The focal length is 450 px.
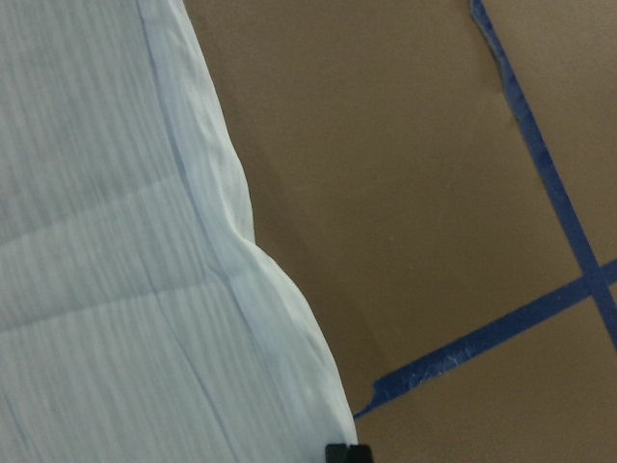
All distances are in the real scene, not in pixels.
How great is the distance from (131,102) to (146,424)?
124 millimetres

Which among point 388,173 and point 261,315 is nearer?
point 261,315

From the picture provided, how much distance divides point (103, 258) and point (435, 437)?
152 millimetres

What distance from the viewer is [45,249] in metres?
0.166

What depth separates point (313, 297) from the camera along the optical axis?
184 millimetres

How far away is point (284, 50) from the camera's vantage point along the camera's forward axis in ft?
0.646

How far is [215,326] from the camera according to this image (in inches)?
6.72

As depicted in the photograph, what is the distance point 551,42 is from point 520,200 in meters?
0.086

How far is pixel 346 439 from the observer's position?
145 mm

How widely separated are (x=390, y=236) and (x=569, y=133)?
4.26 inches

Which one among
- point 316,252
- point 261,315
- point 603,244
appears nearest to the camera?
point 261,315

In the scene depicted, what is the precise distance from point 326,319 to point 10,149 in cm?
13.9

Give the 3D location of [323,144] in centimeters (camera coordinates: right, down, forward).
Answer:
(0.6, -3.7, 19.4)

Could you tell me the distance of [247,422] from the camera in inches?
6.51

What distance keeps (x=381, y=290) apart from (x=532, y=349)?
0.248 ft

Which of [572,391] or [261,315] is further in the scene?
[572,391]

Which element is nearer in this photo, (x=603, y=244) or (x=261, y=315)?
(x=261, y=315)

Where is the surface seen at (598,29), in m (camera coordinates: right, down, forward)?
(0.151, -0.105, 0.232)

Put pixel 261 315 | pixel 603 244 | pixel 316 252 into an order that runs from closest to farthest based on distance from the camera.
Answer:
pixel 261 315 < pixel 316 252 < pixel 603 244

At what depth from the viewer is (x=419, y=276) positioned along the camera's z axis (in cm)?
19.4

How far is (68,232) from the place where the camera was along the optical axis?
168 mm

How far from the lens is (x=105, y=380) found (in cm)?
16.3

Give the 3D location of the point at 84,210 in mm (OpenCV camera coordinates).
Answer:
(-86, -7, 170)
